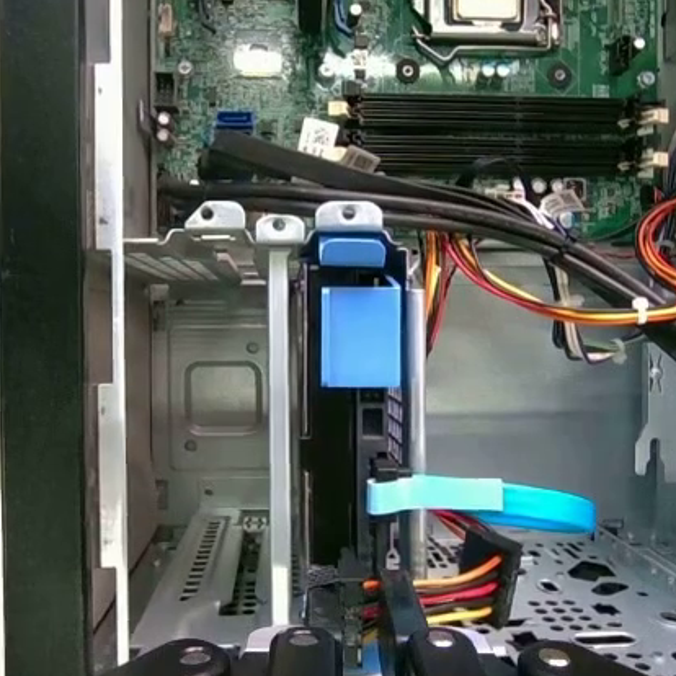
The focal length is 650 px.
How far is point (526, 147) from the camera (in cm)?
30.8
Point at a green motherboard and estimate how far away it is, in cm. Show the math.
Location: (232, 46)
Endpoints: (155, 59), (657, 59)
Span in the image = 657 - 155 = 502 px
Real span ≈ 24.5 cm
Depth = focal length * real span / span in the image = 650 * 24.5 / 502 = 31.7 cm
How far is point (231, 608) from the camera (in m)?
0.208
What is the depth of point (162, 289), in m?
0.314
